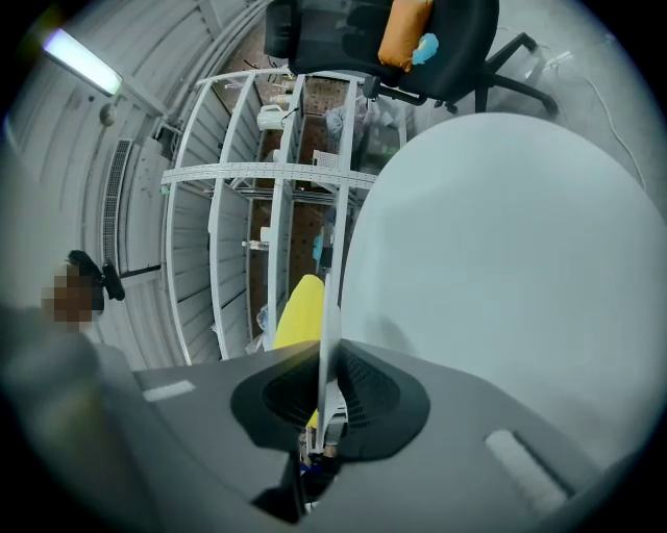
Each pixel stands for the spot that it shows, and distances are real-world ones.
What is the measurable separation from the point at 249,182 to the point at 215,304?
1.121 metres

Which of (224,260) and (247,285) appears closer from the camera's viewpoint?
(224,260)

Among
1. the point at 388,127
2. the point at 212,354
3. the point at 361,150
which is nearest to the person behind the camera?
the point at 388,127

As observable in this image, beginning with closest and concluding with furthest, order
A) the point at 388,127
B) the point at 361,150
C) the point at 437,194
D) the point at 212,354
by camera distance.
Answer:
the point at 437,194
the point at 388,127
the point at 361,150
the point at 212,354

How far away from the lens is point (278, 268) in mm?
1095

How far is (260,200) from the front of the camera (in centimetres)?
142.9

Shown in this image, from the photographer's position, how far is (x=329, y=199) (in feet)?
4.714

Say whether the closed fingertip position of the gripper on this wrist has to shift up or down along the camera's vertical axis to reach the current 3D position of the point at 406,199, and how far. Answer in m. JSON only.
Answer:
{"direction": "up", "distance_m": 0.123}

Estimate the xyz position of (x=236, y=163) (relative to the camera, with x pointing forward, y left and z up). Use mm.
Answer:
(820, 640, 644)

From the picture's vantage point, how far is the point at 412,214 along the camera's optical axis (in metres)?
0.150

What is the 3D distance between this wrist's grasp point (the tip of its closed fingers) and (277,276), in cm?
102.9

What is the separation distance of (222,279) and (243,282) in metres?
0.416

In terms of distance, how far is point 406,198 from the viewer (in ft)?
0.512

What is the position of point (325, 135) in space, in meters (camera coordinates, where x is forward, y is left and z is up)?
(1.411, 0.102, 1.363)

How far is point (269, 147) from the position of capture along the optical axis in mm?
1352

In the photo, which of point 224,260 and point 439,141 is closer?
point 439,141

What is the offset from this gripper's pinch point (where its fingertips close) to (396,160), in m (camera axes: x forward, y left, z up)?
(0.055, -0.080, 0.175)

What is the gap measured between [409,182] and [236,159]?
4.484 feet

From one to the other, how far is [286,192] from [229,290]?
2.976 feet

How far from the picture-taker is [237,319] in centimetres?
126.7

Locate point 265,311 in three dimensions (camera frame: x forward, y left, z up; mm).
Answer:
(1046, 499, -344)

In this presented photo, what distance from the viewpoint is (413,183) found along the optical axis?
141mm

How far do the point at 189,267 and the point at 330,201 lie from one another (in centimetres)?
142.0

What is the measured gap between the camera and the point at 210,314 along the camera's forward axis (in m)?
1.395

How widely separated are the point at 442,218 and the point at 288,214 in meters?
1.368

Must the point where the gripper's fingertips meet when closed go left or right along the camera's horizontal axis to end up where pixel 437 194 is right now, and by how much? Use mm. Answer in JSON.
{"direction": "right", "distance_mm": 90}

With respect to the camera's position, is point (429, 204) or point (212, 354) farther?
point (212, 354)
